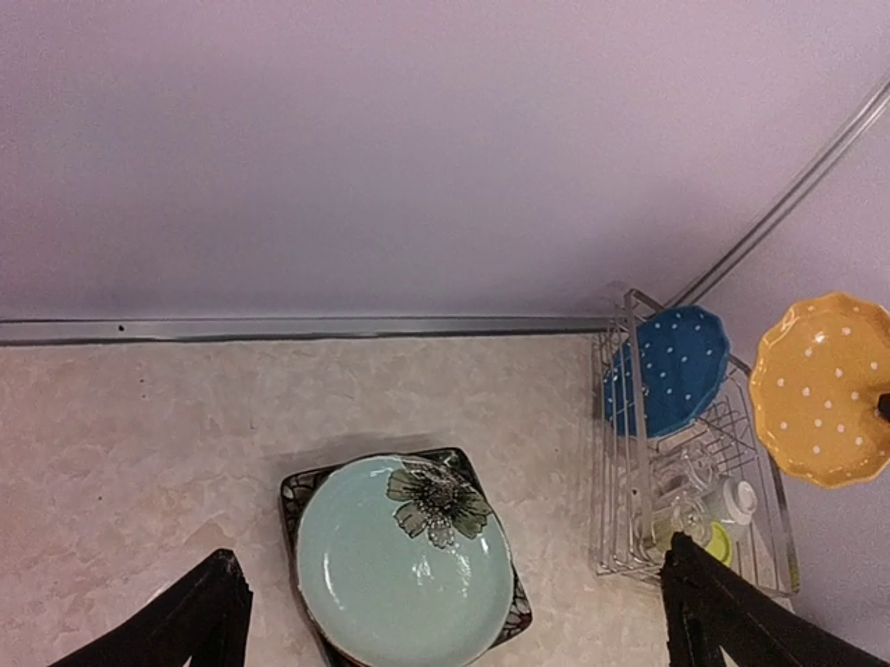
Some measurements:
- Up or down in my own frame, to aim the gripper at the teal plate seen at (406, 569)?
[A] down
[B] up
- A
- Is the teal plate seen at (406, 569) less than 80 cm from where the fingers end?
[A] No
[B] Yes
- B
